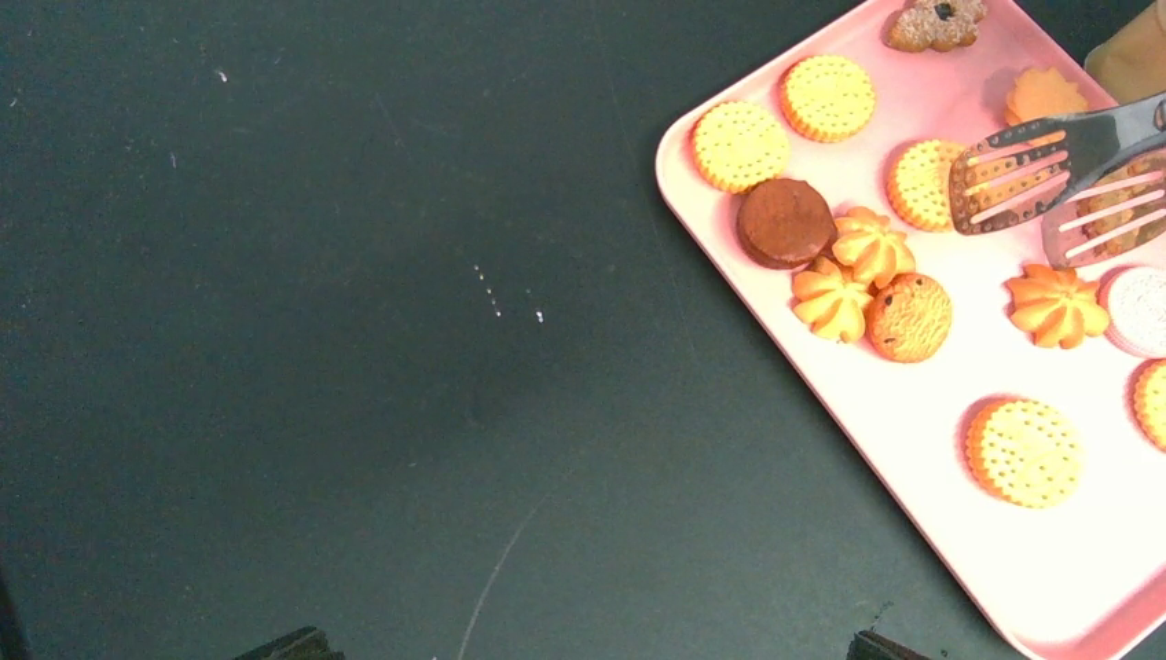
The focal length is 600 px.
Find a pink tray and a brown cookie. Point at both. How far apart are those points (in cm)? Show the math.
Pink tray: at (1058, 569), depth ≈ 26.3 cm
Brown cookie: at (787, 230), depth ≈ 28.2 cm
Offset across the image ≈ 19.2 cm
Depth offset = 28.2 − 26.3 = 1.9 cm
Straight-line distance = √(offset across the image² + depth offset²) = √(19.2² + 1.9²) = 19.3 cm
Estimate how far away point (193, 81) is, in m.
0.331
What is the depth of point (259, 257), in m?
0.306
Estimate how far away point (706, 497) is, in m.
0.275
